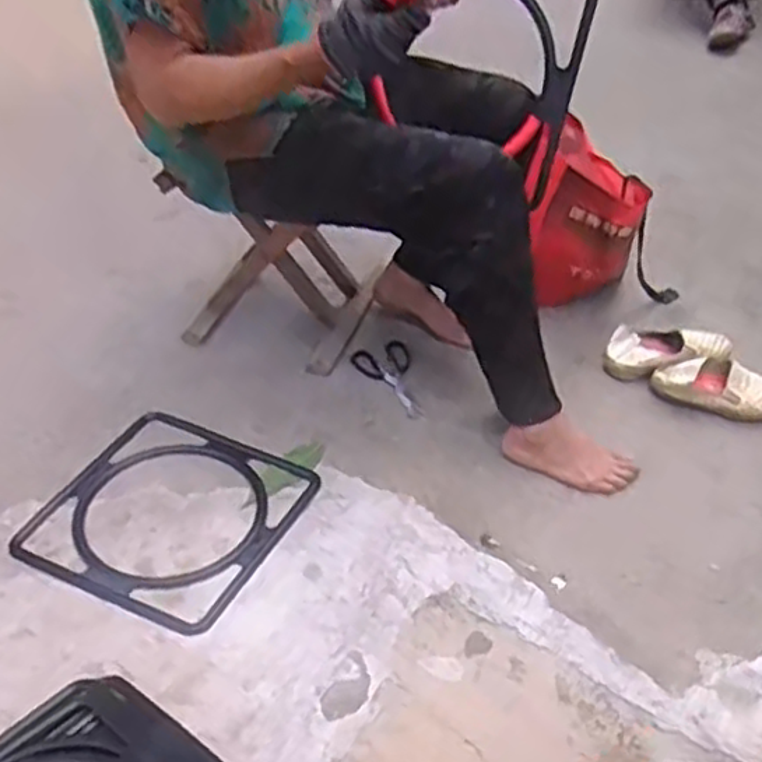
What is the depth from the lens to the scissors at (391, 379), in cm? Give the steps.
Opposite edges: (351, 354), (419, 413)
Actual size across the line of sight ≈ 15.1 cm
Size in the image = √((419 - 351)² + (413 - 354)²) = 90 px
Focal length ≈ 850 px
Depth = focal length · actual size / size in the image = 850 · 15.1 / 90 = 142.6 cm
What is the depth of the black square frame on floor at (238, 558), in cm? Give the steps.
Opposite edges: (8, 552), (320, 482)
Actual size across the line of sight ≈ 46.4 cm
Size in the image = √((320 - 8)² + (552 - 482)²) = 320 px
Depth = focal length · actual size / size in the image = 850 · 46.4 / 320 = 123.2 cm
